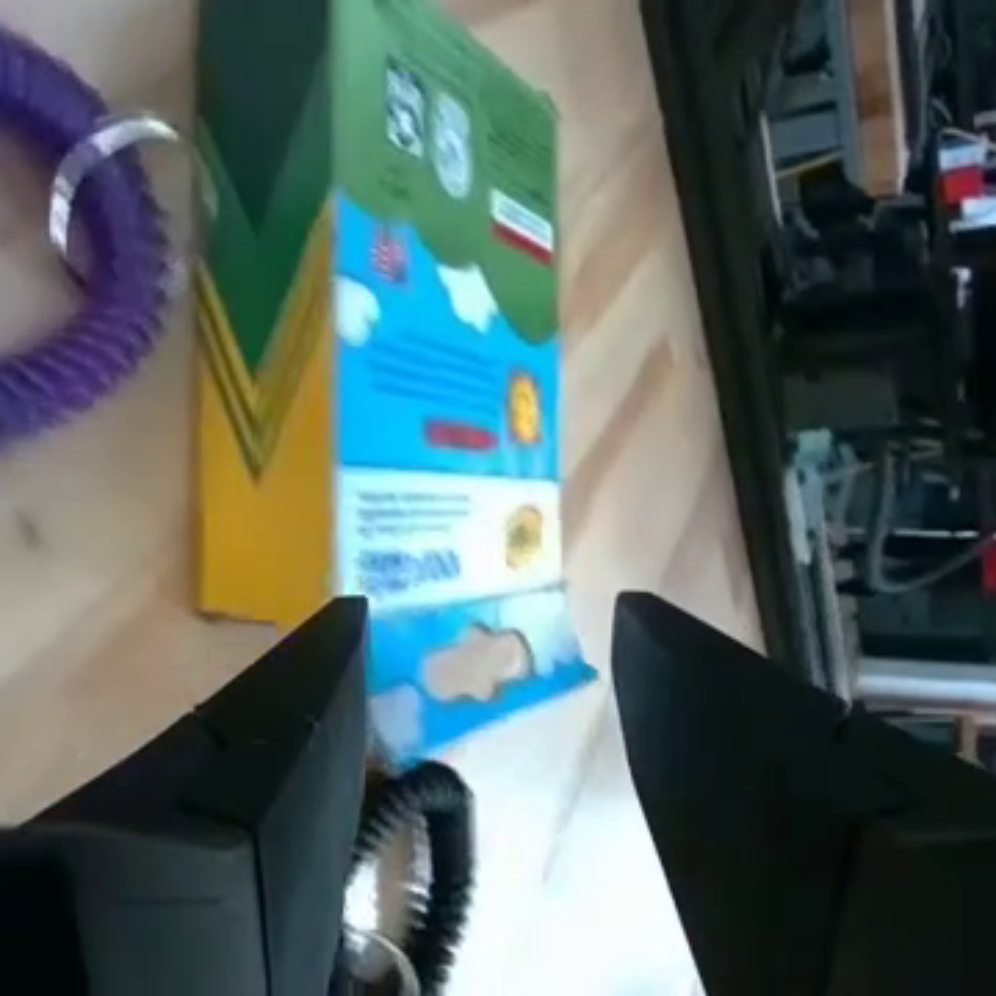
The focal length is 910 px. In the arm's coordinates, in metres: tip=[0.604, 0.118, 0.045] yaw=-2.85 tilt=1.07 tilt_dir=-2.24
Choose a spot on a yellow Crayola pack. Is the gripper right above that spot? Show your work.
Yellow Crayola pack: pixel (380, 289)
Spot straight below the gripper: (216, 647)
Offset right in the picture ≈ -0.001 m
Offset up in the picture ≈ 0.050 m
Picture right, in the arm's axes = (cos(yaw), sin(yaw)) = (cos(-2.85), sin(-2.85)) = (-0.958, -0.287)
Picture up, in the arm's axes = (-sin(yaw), cos(yaw)) = (0.287, -0.958)
Move = offset right × picture right + offset up × picture up = -0.001 × (-0.958, -0.287) + 0.050 × (0.287, -0.958) = (0.015, -0.048) m
Goal = tip + move = (0.604, 0.118) + (0.015, -0.048) = (0.619, 0.070) m
Length of the move = √(0.015² + (-0.048)²) = 0.050 m
Lined up (within 0.02 m)? 0.050 ≥ 0.02, so no
